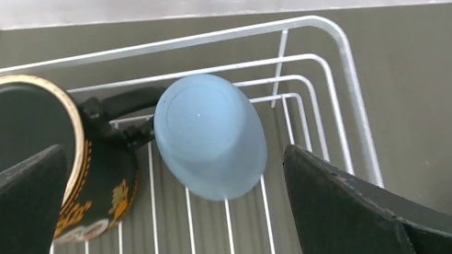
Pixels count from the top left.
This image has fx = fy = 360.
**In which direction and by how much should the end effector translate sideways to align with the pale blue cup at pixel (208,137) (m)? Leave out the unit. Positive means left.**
-0.017

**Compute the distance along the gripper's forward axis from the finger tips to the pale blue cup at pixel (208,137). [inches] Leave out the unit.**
1.3

